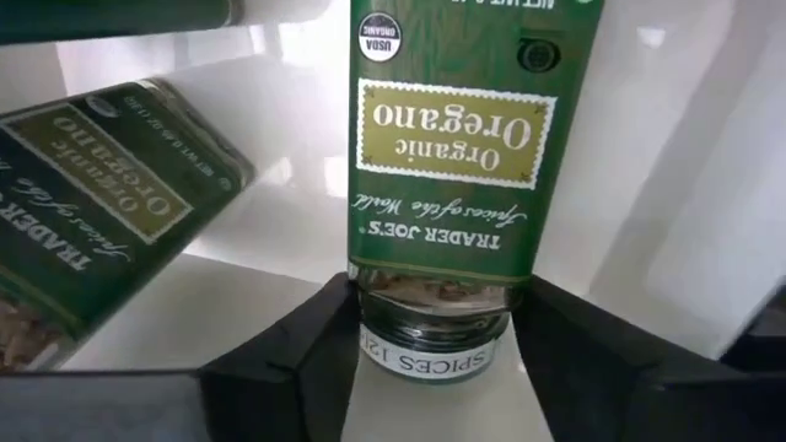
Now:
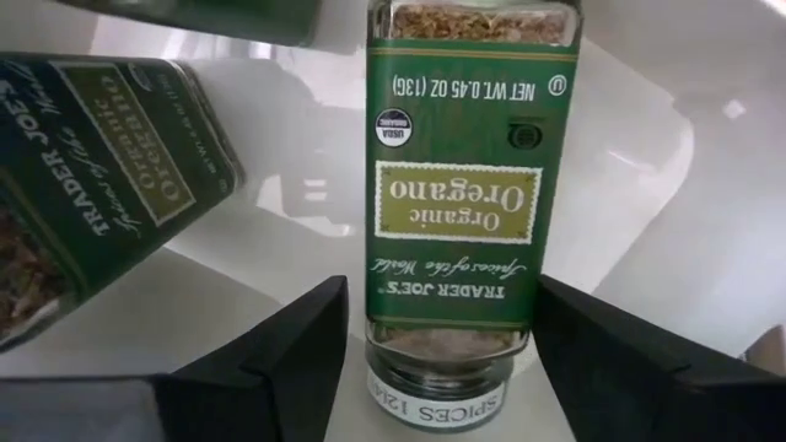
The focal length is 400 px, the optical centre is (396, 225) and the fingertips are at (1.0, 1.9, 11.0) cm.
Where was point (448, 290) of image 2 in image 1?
[436, 235]
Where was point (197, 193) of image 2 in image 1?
[193, 200]
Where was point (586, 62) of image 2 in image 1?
out of view
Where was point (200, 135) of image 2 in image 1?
[187, 143]
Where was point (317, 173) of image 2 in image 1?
[327, 148]
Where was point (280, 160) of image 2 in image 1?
[284, 142]
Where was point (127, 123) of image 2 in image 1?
[93, 155]
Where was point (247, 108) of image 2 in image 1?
[238, 103]
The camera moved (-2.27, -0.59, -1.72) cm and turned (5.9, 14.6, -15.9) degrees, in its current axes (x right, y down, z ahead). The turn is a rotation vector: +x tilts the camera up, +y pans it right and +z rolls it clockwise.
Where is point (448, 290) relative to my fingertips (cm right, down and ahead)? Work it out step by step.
Same point in image 1: (436, 235)
Lens distortion: small
Without the rotation = (436, 235) rotated by (-5.9, -14.6, 15.9) degrees = (324, 273)
Disparity in x = 324 − 448 = -124 px
Pixels from centre = 324 − 396 = -72 px
Depth = (focal length × move right − pixels from centre × move ahead) / disparity = (400 × (-2.27) − (-72) × (-1.72)) / (-124) = (-908 − 123.84) / (-124) = -1031.84 / (-124) = 8.3 cm
Right of the camera = (x − centre x) × depth / focal length = (448 − 396) × 8.3 / 400 = 1.1 cm
Down from the camera = (y − centre y) × depth / focal length = (290 − 225) × 8.3 / 400 = 1.3 cm
From the fingertips = (right, down, depth) − fingertips = (1.1, 1.3, 8.3) − (1.0, 1.9, 11.0) = (0.1, -0.6, -2.7) cm
Between the fingers? maybe
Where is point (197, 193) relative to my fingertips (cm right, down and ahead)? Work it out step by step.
Same point in image 1: (193, 200)
Lens distortion: small
Without the rotation = (193, 200) rotated by (-5.9, -14.6, 15.9) degrees = (59, 160)
Disparity in x = 59 − 197 = -138 px
Pixels from centre = 59 − 396 = -337 px
Depth = (focal length × move right − pixels from centre × move ahead) / disparity = (400 × (-2.27) − (-337) × (-1.72)) / (-138) = (-908 − 579.64) / (-138) = -1487.64 / (-138) = 10.8 cm
Right of the camera = (x − centre x) × depth / focal length = (197 − 396) × 10.8 / 400 = -5.4 cm
Down from the camera = (y − centre y) × depth / focal length = (193 − 225) × 10.8 / 400 = -0.9 cm
From the fingertips = (right, down, depth) − fingertips = (-5.4, -0.9, 10.8) − (1.0, 1.9, 11.0) = (-6.4, -2.8, -0.2) cm
Between the fingers? no
